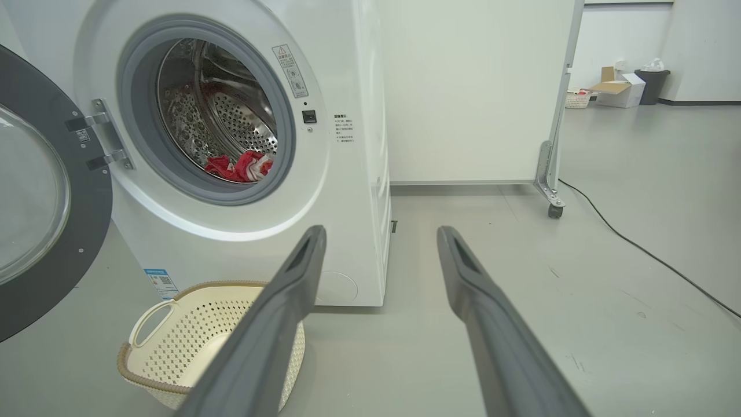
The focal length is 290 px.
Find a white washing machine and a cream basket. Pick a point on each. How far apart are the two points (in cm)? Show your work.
White washing machine: pixel (347, 173), depth ≈ 47.3 cm
Cream basket: pixel (173, 341), depth ≈ 52.8 cm
Gap across the image ≈ 45.6 cm
Depth gap = 52.8 − 47.3 = 5.5 cm
Straight-line distance = √(gap across the image² + depth gap²) = √(45.6² + 5.5²) = 45.9 cm
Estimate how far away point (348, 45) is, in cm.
37.9
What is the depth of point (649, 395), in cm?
45.5
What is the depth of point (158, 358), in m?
0.491
